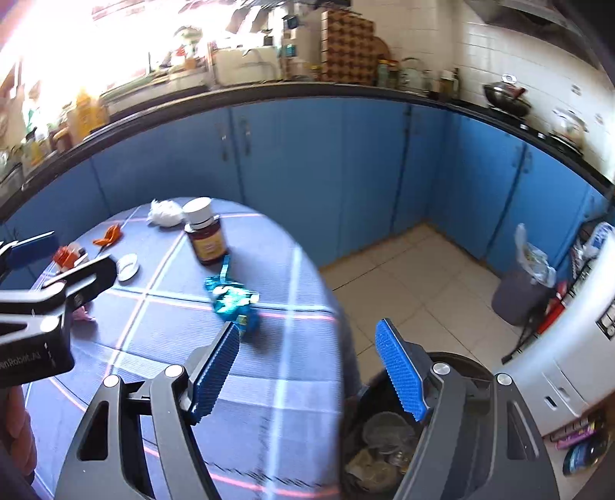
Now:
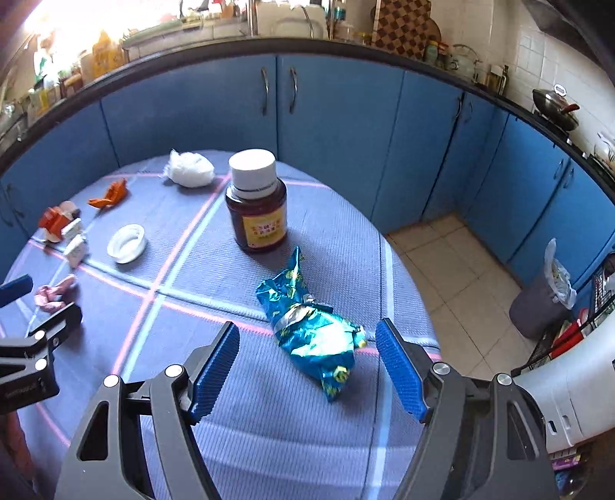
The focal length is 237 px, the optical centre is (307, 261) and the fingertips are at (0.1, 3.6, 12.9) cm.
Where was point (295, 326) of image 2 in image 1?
[220, 298]
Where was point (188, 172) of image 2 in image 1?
[164, 215]
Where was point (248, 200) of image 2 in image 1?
[197, 230]
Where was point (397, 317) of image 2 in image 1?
[299, 294]
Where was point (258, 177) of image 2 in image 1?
[200, 215]
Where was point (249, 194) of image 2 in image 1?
[196, 226]
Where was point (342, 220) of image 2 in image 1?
[267, 236]
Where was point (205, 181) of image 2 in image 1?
[177, 221]
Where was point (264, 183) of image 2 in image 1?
[204, 218]
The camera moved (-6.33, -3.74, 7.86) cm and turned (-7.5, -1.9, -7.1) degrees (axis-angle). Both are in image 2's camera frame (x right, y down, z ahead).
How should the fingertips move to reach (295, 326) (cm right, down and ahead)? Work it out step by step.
Match in image 1: (220, 298)
Lens distortion: small
Corrected for the turn = (220, 298) rotated by (7.5, 1.9, 7.1) degrees = (228, 256)
Parallax in y = 256 - 326 = -70 px
Pixels from centre = 256 - 261 = -5 px
Depth = (focal length * move down - pixels from centre * move ahead) / parallax = (237 * (-3.74) - (-5) * 7.86) / (-70) = (-886.38 - (-39.3)) / (-70) = -847.08 / (-70) = 12.1 cm
Right of the camera = (x - centre x) * depth / focal length = (295 - 307) * 12.1 / 237 = -0.6 cm
Down from the camera = (y - centre y) * depth / focal length = (326 - 261) * 12.1 / 237 = 3.3 cm
From the fingertips = (right, down, depth) - fingertips = (-0.6, 3.3, 12.1) - (0.1, 3.6, 12.9) = (-0.7, -0.3, -0.8) cm
Between the fingers? yes
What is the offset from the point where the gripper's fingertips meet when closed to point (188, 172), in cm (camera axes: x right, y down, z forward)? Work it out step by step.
Match in image 1: (164, 215)
Lens distortion: too large to triangulate
Depth: about 22.2 cm
Right of the camera: about -13.0 cm
Down from the camera: about -9.7 cm
From the fingertips = (right, down, depth) - fingertips = (-13.0, -9.7, 22.2) - (0.1, 3.6, 12.9) = (-13.1, -13.3, 9.3) cm
Between the fingers? no
